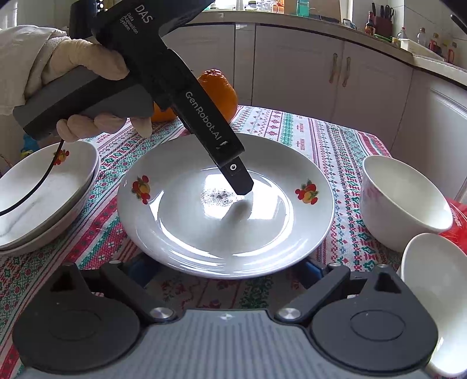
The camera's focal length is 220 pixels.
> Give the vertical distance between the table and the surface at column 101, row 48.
Relative to the table, the height of the surface at column 101, row 48 is 0.146 m.
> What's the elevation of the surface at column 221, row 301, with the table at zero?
Measured up from the table, the surface at column 221, row 301 is at 0.000 m.
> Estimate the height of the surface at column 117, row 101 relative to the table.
The surface at column 117, row 101 is 0.100 m above the table.
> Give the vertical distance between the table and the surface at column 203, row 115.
Measured up from the table, the surface at column 203, row 115 is at 0.096 m.
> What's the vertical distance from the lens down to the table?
The lens's height over the table is 0.139 m.
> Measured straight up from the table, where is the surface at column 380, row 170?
The surface at column 380, row 170 is 0.042 m above the table.
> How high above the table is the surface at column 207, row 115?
The surface at column 207, row 115 is 0.096 m above the table.
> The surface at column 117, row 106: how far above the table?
The surface at column 117, row 106 is 0.095 m above the table.
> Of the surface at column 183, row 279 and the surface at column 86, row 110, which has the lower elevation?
Of the surface at column 183, row 279 and the surface at column 86, row 110, the surface at column 183, row 279 is lower.
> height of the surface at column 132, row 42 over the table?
Measured up from the table, the surface at column 132, row 42 is at 0.144 m.
